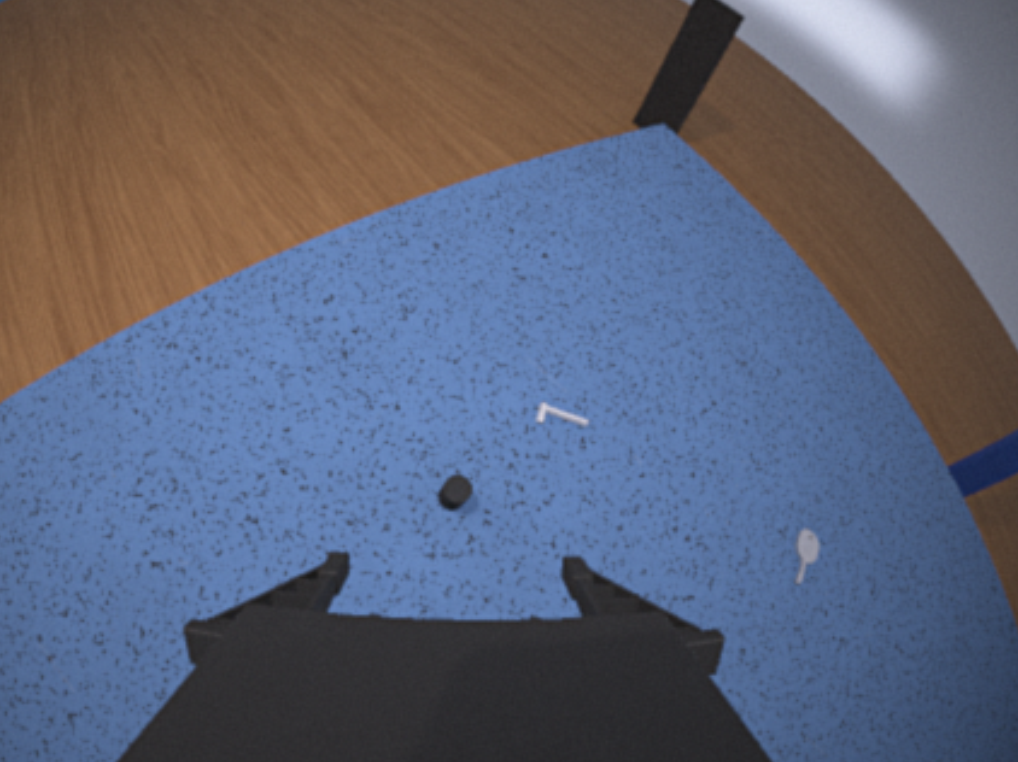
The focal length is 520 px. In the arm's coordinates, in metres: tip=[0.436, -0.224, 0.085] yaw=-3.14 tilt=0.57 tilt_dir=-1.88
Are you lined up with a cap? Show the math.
Cap: at (454, 493)
Spot straight below the gripper: (408, 593)
Offset right in the picture ≈ 0.022 m
Offset up in the picture ≈ 0.058 m
Picture right, in the arm's axes = (cos(yaw), sin(yaw)) = (cos(-3.14), sin(-3.14)) = (-1.000, -0.002)
Picture up, in the arm's axes = (-sin(yaw), cos(yaw)) = (0.002, -1.000)
Move = offset right × picture right + offset up × picture up = 0.022 × (-1.000, -0.002) + 0.058 × (0.002, -1.000) = (-0.022, -0.058) m
New position = tip + move = (0.436, -0.224) + (-0.022, -0.058) = (0.414, -0.282) m
Length of the move = √((-0.022)² + (-0.058)²) = 0.062 m
Lined up (within 0.02 m)? 0.062 ≥ 0.02, so no
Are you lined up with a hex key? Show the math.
Hex key: at (558, 413)
Spot straight below the gripper: (408, 593)
Offset right in the picture ≈ 0.098 m
Offset up in the picture ≈ 0.125 m
Picture right, in the arm's axes = (cos(yaw), sin(yaw)) = (cos(-3.14), sin(-3.14)) = (-1.000, -0.002)
Picture up, in the arm's axes = (-sin(yaw), cos(yaw)) = (0.002, -1.000)
Move = offset right × picture right + offset up × picture up = 0.098 × (-1.000, -0.002) + 0.125 × (0.002, -1.000) = (-0.098, -0.125) m
New position = tip + move = (0.436, -0.224) + (-0.098, -0.125) = (0.338, -0.349) m
Length of the move = √((-0.098)² + (-0.125)²) = 0.159 m
Lined up (within 0.02 m)? 0.159 ≥ 0.02, so no
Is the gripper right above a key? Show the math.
Key: at (804, 551)
Spot straight below the gripper: (408, 593)
Offset right in the picture ≈ 0.323 m
Offset up in the picture ≈ 0.018 m
Picture right, in the arm's axes = (cos(yaw), sin(yaw)) = (cos(-3.14), sin(-3.14)) = (-1.000, -0.002)
Picture up, in the arm's axes = (-sin(yaw), cos(yaw)) = (0.002, -1.000)
Move = offset right × picture right + offset up × picture up = 0.323 × (-1.000, -0.002) + 0.018 × (0.002, -1.000) = (-0.323, -0.019) m
New position = tip + move = (0.436, -0.224) + (-0.323, -0.019) = (0.113, -0.243) m
Length of the move = √((-0.323)² + (-0.019)²) = 0.324 m
Lined up (within 0.02 m)? 0.324 ≥ 0.02, so no
